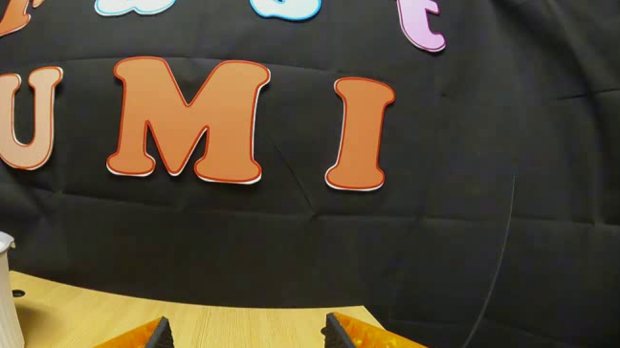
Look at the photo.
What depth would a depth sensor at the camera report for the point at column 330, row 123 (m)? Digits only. 0.698
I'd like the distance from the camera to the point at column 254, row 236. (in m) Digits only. 0.676
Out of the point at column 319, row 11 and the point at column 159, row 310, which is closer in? point at column 159, row 310
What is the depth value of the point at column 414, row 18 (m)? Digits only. 0.768
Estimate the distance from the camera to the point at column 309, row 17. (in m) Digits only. 0.694
